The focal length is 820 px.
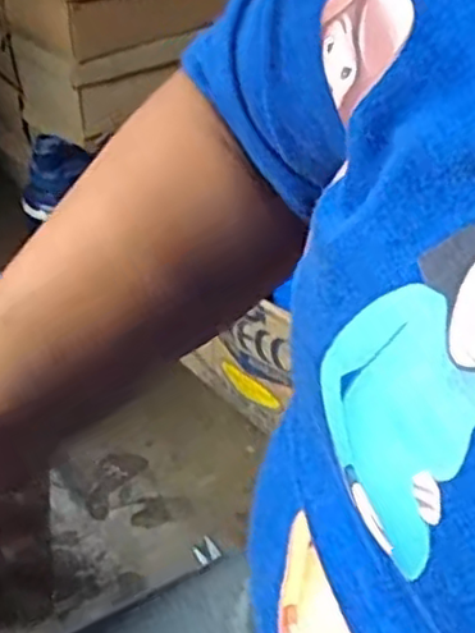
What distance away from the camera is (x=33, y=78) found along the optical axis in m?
1.161

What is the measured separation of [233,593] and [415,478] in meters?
0.184

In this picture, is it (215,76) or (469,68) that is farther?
(215,76)

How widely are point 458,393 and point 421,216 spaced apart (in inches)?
1.60

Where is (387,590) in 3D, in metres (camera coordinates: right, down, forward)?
(0.032, 0.059, 0.179)

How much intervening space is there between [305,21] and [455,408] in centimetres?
16.3

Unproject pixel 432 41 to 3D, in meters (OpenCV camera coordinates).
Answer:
(0.046, -0.065, 0.191)

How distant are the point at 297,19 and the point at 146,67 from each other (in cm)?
86.9

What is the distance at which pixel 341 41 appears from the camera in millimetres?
209

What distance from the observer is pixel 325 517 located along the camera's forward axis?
0.210m

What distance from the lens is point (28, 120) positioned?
119.3 cm

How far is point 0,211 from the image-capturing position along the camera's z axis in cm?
132.9

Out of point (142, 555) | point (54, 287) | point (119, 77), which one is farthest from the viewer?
point (119, 77)

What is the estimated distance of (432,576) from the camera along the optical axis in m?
0.156

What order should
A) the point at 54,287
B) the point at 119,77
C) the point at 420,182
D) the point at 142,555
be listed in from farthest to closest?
the point at 119,77 → the point at 142,555 → the point at 54,287 → the point at 420,182

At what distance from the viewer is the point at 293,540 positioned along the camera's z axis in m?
0.229

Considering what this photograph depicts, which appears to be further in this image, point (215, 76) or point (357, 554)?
point (215, 76)

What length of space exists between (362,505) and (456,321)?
0.047 m

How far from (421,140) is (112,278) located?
15.9cm

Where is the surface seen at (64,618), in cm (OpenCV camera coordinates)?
(-16.3, 28.5, 79.1)

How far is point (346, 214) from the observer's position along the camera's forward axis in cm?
19.7

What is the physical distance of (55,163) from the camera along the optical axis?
0.909 m

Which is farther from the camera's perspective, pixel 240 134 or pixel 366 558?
pixel 240 134
